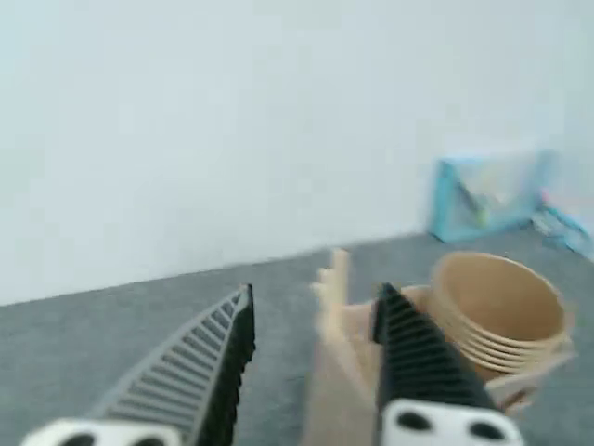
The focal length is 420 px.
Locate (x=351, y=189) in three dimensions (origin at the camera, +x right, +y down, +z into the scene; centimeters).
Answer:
(7.5, -3.6, 50.5)

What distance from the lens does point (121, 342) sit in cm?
35.5

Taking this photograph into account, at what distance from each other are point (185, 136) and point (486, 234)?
15.00 inches

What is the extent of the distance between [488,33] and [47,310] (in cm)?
49.8

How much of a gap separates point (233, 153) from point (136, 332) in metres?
0.192

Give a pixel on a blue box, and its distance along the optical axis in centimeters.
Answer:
(479, 199), 54.9 centimeters

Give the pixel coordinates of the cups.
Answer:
[497,308]

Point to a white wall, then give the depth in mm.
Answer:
(233, 111), 404 mm

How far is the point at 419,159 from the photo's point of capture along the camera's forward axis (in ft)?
1.678

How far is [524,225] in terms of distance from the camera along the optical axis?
54.7 cm

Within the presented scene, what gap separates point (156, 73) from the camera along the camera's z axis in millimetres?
357

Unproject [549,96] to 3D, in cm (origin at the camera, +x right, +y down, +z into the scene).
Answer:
(31.7, -14.9, 51.4)

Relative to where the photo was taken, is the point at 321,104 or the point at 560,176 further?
the point at 560,176

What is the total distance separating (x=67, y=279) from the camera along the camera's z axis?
17.49 inches

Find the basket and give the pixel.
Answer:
[334, 400]

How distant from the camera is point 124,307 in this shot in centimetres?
38.2

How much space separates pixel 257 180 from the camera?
458 millimetres

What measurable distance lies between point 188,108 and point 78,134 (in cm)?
9.7

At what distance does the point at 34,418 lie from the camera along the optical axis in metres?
0.300
